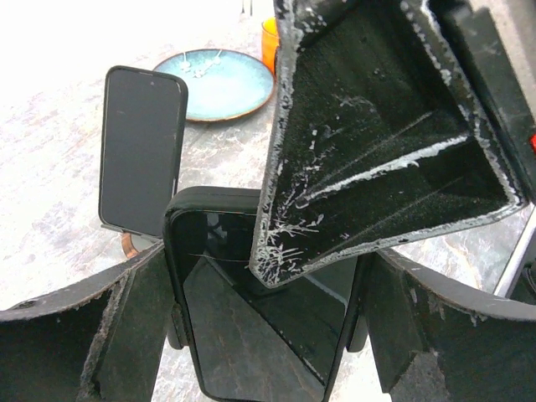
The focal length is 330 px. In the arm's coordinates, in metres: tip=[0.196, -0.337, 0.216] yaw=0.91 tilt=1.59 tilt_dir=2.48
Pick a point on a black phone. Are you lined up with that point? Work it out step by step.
Black phone: pixel (265, 343)
Where the gripper would land if it went straight down: (258, 365)
Offset right in the picture ~ -0.001 m
Offset up in the picture ~ -0.038 m, after correcting for the viewing angle (in raw pixels, the point is above the landing spot)
Picture right, in the arm's axes = (cos(yaw), sin(yaw)) = (cos(0.91), sin(0.91)) = (0.614, 0.790)
Picture up, in the arm's axes = (-sin(yaw), cos(yaw)) = (-0.790, 0.614)
Move = offset right * picture right + offset up * picture up = -0.001 * (0.614, 0.790) + (-0.038) * (-0.790, 0.614) = (0.029, -0.024) m
Target = tip + move = (0.196, -0.337) + (0.029, -0.024) = (0.225, -0.361) m
Length of the move = sqrt(0.029**2 + (-0.024)**2) = 0.038 m
Lined up (within 0.02 m)? 0.038 >= 0.02, so no
